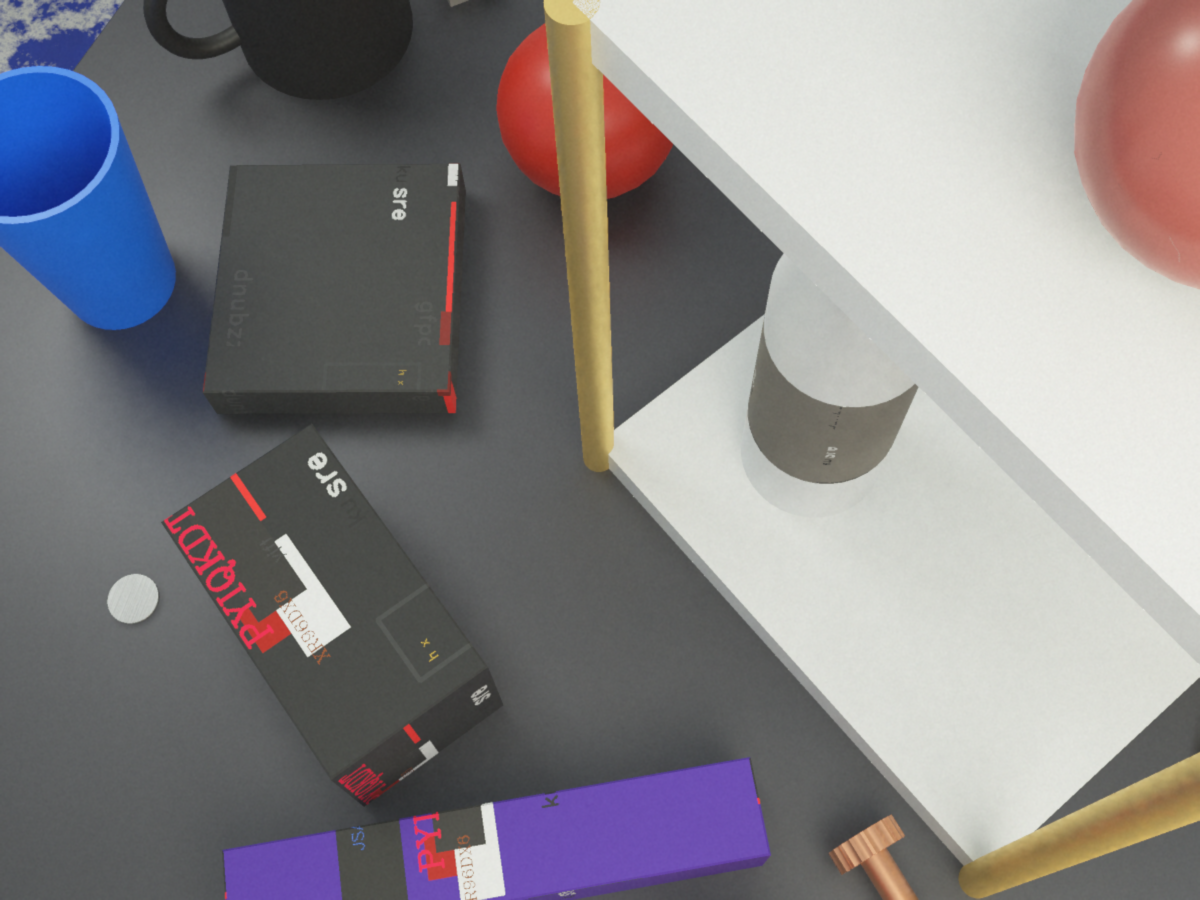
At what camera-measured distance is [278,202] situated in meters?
0.65

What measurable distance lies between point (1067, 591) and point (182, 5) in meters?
0.51

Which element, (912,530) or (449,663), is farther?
(912,530)

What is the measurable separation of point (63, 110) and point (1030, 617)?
1.476ft

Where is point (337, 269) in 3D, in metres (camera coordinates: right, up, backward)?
(-0.117, 0.081, -0.635)

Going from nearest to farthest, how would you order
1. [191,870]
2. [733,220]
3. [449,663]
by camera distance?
[449,663]
[191,870]
[733,220]

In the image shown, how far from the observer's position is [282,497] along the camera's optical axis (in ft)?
1.79

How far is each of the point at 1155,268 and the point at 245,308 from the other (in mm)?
432

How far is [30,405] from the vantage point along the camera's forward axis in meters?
0.64

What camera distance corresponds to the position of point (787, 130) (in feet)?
1.09

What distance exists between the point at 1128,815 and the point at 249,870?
31.4 cm

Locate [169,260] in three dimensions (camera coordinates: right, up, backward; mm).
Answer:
(-197, 87, -650)

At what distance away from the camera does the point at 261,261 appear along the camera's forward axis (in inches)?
25.08

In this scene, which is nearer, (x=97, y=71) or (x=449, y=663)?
(x=449, y=663)

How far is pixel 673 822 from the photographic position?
52.7 centimetres

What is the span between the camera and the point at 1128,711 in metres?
0.56

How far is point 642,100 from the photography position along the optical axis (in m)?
0.35
